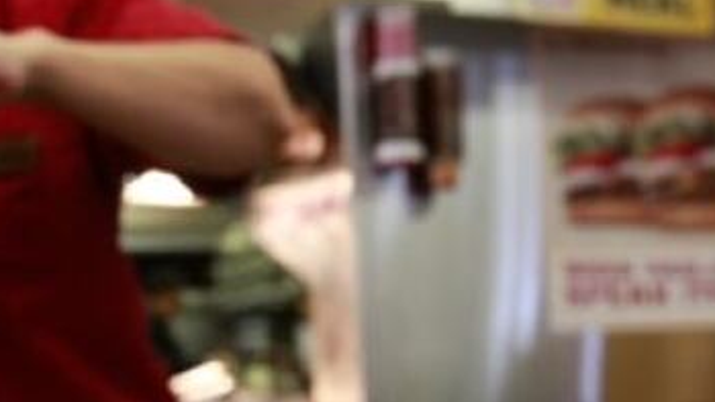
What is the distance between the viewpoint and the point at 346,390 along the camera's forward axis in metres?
2.34

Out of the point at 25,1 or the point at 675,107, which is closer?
the point at 25,1

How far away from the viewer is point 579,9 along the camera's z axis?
2284mm

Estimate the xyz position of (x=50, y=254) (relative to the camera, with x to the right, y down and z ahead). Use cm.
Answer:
(-25, 4, 101)

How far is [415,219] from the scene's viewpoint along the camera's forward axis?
238cm

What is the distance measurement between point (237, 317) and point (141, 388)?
1.46 meters

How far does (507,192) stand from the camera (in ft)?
8.09

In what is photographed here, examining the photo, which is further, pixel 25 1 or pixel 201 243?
pixel 201 243

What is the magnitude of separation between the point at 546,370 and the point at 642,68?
2.13 feet

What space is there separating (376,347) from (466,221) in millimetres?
303

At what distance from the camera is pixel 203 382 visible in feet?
7.76

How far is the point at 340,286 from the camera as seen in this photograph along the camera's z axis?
2.41 meters

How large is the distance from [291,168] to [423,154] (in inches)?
10.9

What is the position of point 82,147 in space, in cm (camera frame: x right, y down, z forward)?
(-23, -4, 104)

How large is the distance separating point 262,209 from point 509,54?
58 centimetres

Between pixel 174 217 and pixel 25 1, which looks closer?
pixel 25 1

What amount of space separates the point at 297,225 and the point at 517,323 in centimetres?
46

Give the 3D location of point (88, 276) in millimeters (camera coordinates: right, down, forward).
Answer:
(-223, 63, 1037)

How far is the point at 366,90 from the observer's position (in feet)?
7.81

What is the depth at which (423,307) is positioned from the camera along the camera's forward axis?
2.37m

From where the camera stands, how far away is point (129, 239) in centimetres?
231
